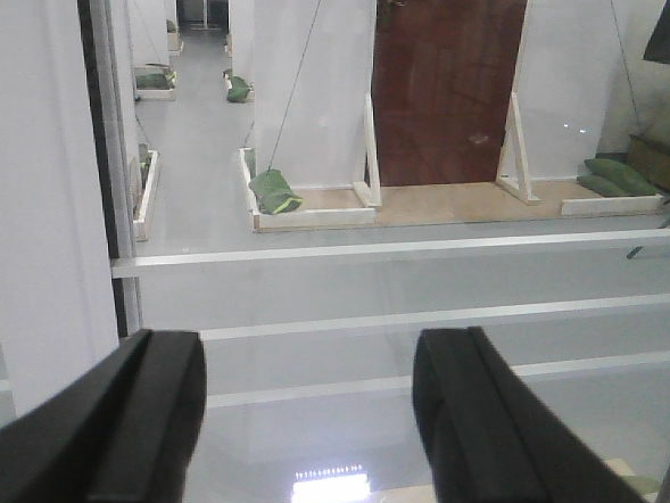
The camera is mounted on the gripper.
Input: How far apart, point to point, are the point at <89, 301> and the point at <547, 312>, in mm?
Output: 339 mm
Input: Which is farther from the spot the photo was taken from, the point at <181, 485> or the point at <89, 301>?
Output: the point at <89, 301>
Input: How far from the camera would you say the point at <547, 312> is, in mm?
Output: 456 mm
